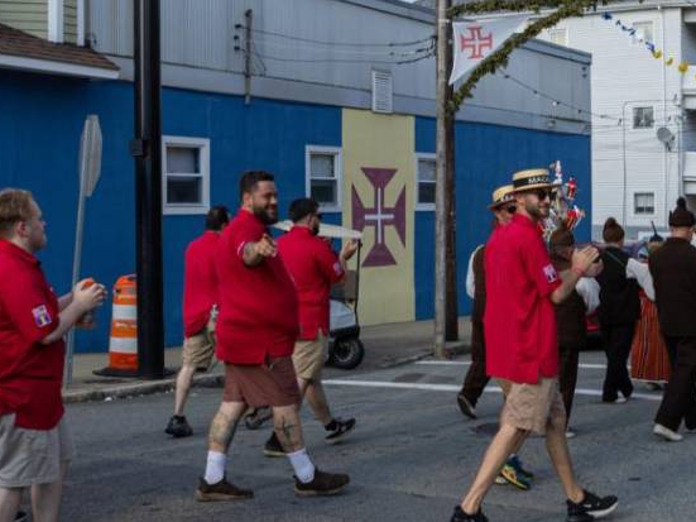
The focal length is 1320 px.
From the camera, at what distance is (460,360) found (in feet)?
56.2

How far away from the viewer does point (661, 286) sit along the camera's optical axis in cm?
1055

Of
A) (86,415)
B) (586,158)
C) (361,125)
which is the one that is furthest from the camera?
(586,158)

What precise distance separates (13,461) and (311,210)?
166 inches

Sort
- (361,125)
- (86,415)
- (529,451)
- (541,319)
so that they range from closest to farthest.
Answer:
(541,319) < (529,451) < (86,415) < (361,125)

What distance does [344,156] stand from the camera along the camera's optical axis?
2225 cm

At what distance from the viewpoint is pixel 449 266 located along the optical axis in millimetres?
18313

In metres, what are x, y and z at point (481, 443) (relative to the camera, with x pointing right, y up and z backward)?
(1.03, -1.40, -10.06)

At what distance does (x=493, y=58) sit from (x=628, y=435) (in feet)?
29.3

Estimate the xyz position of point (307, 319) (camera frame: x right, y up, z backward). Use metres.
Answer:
(-0.29, -0.43, -9.88)

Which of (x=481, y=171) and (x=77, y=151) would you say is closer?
(x=77, y=151)

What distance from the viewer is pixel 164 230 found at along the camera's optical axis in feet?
61.7

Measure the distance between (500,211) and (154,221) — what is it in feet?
24.4

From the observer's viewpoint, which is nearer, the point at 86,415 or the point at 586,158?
the point at 86,415

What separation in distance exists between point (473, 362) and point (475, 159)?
48.6 feet

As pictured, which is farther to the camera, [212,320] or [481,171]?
[481,171]

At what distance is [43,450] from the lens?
605 cm

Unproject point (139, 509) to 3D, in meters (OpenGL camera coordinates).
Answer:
(-1.21, -1.46, -7.81)

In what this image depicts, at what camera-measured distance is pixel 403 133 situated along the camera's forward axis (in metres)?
23.9

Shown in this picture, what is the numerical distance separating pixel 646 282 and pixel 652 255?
0.22 metres

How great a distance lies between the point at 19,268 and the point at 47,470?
919 millimetres

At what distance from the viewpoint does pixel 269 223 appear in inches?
324

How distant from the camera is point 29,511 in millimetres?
7945
